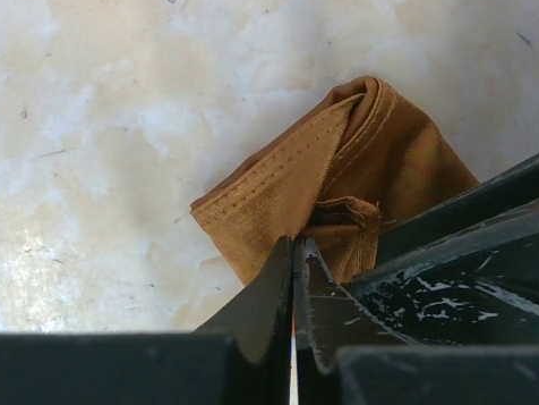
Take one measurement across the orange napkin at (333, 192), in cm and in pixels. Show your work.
Real size ≈ 8.5 cm
Edge pixels: (236, 270), (428, 117)
Size in the image = sqrt((428 - 236)^2 + (270 - 117)^2) = 246 px
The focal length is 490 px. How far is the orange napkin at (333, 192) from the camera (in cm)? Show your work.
Depth = focal length * real size / size in the image = 490 * 8.5 / 246 = 16.9 cm
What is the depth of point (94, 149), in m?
0.168
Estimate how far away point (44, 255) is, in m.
0.169
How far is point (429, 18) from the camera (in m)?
0.178
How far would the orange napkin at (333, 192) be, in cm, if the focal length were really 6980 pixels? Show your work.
Depth = focal length * real size / size in the image = 6980 * 8.5 / 246 = 241.2 cm
